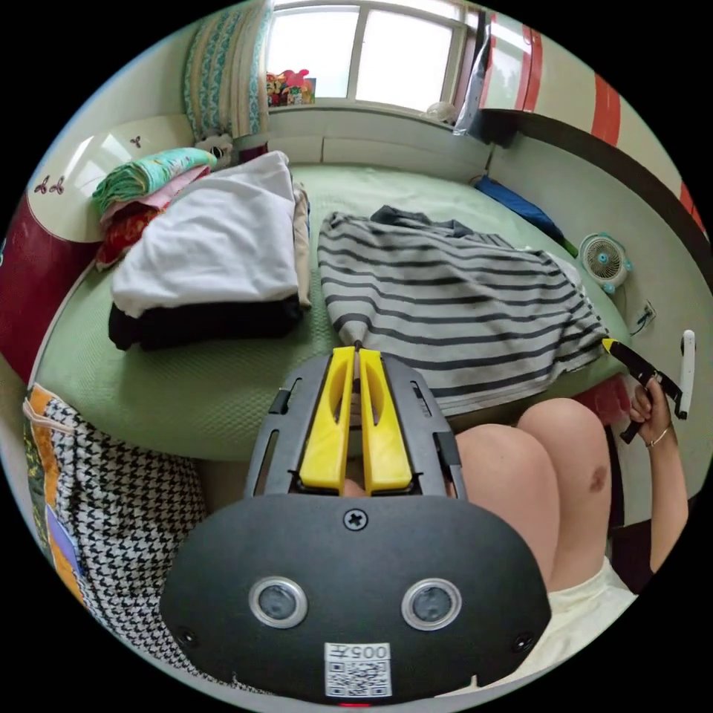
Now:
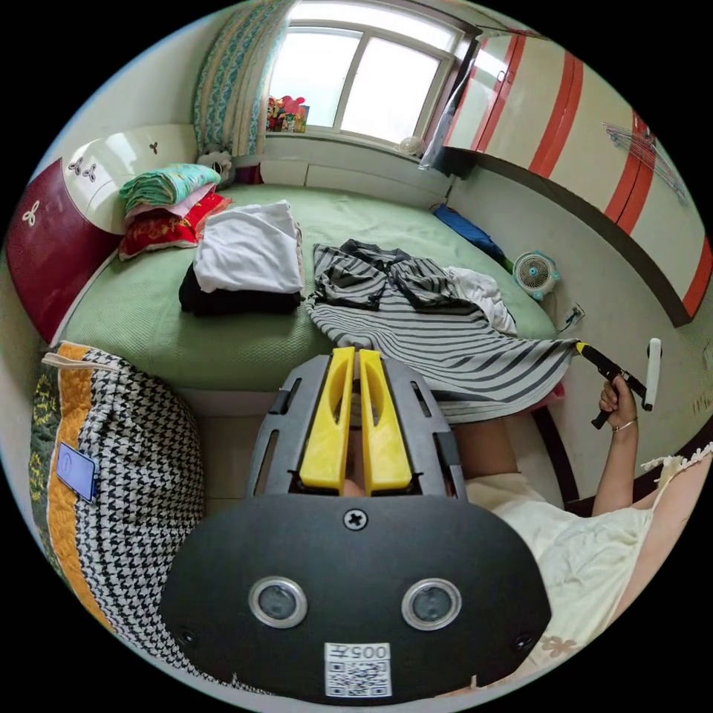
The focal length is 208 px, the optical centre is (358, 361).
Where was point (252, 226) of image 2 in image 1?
[222, 192]
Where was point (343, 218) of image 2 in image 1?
[371, 188]
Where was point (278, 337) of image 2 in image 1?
[260, 389]
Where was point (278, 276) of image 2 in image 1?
[253, 269]
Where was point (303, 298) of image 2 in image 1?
[308, 307]
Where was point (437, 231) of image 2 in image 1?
[486, 204]
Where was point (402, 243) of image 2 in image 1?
[454, 215]
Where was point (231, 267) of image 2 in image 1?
[166, 264]
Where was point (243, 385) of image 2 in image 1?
[219, 461]
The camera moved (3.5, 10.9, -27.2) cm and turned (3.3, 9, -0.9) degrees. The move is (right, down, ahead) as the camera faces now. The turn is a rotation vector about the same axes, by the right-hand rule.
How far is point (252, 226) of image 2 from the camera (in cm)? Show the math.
In image 1: (222, 192)
Lens distortion: too large to triangulate
Estimated depth ≈ 50.5 cm
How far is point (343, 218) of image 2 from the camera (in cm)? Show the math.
In image 1: (371, 188)
Lens distortion: too large to triangulate
Estimated depth ≈ 104.9 cm
